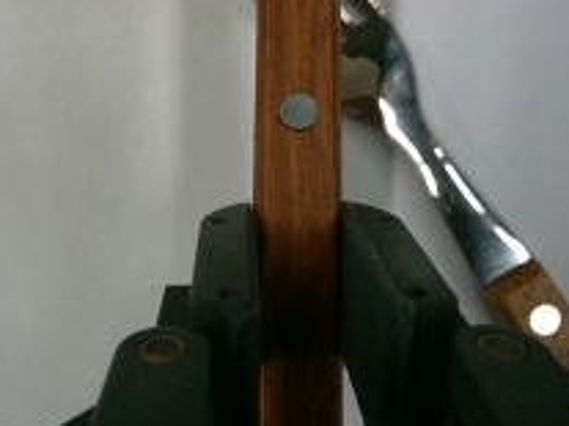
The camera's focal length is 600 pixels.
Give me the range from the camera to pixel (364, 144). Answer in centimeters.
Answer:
About 14.0 cm from the camera.
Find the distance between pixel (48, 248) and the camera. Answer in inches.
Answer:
The depth is 5.7 in.
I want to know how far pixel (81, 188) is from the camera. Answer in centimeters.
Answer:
That's 14.5 cm.
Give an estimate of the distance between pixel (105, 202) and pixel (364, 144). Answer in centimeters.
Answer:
Straight line: 6.4 cm.
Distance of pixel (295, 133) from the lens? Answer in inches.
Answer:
The depth is 3.4 in.
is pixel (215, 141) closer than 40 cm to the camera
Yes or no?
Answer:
yes
